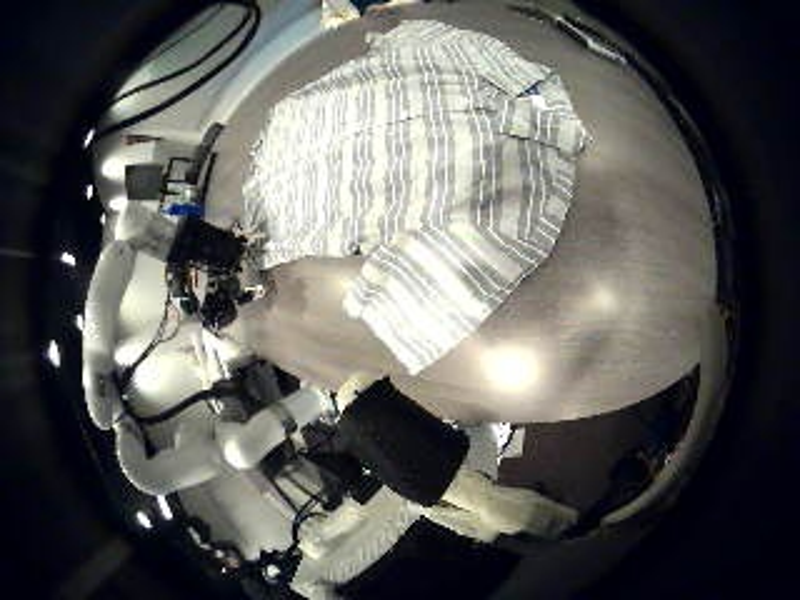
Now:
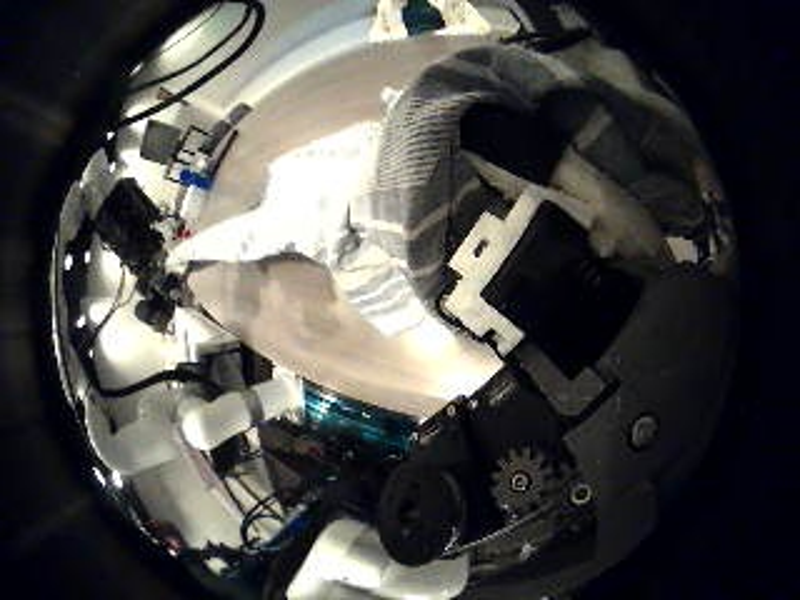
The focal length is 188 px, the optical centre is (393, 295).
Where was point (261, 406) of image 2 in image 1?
[292, 417]
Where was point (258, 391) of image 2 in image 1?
[288, 403]
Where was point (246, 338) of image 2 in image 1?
[267, 356]
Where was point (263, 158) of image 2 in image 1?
[243, 176]
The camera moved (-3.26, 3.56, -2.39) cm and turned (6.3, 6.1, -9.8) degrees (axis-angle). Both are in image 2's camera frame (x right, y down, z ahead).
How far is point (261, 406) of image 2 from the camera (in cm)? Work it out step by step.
Same point in image 1: (292, 417)
Lens distortion: too large to triangulate
Depth ~ 34.9 cm
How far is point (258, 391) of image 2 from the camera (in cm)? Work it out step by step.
Same point in image 1: (288, 403)
Lens distortion: too large to triangulate
Depth ~ 37.4 cm
